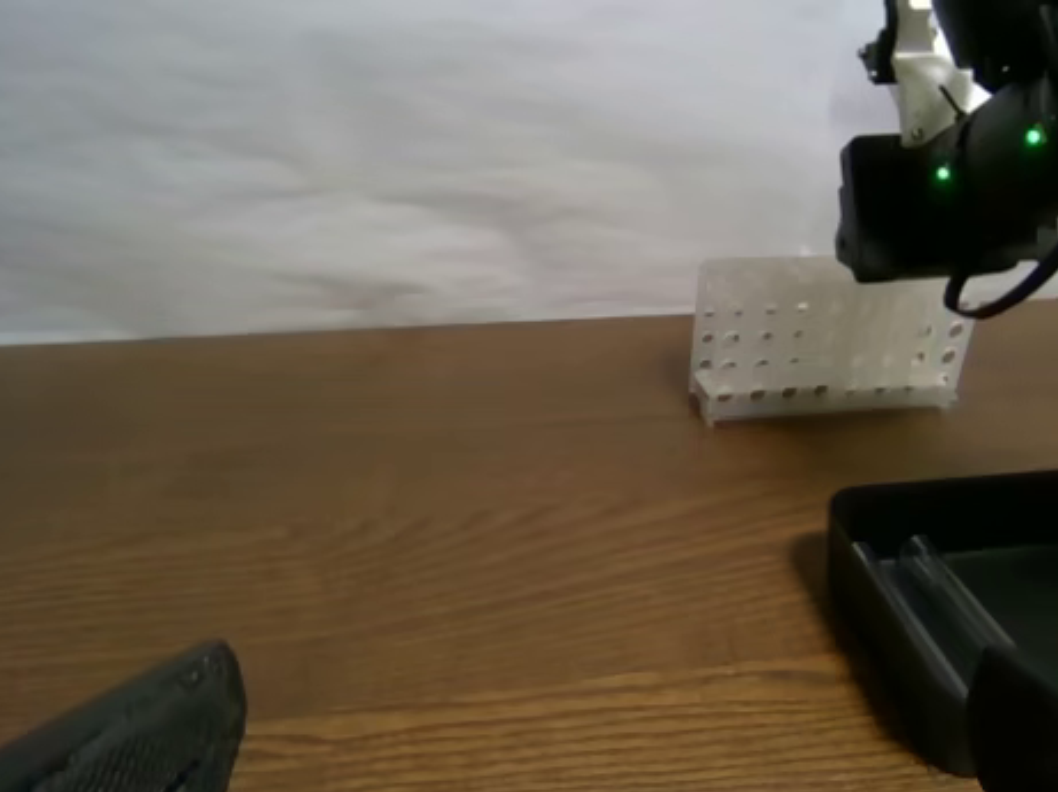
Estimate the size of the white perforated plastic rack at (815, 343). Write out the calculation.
True size ≈ 18.2 cm
Opposite edges: (694, 341), (970, 332)
Size in pixels = √((970 - 694)² + (341 - 332)²) = 276 px
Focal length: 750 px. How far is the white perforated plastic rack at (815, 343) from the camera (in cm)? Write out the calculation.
Depth = focal length × true size / size in pixels = 750 × 18.2 / 276 = 49.5 cm
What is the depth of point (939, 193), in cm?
32.5
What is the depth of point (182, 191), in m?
0.527
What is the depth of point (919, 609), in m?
0.341
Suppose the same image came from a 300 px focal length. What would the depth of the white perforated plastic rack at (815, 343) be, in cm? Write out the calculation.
Depth = focal length × true size / size in pixels = 300 × 18.2 / 276 = 19.8 cm
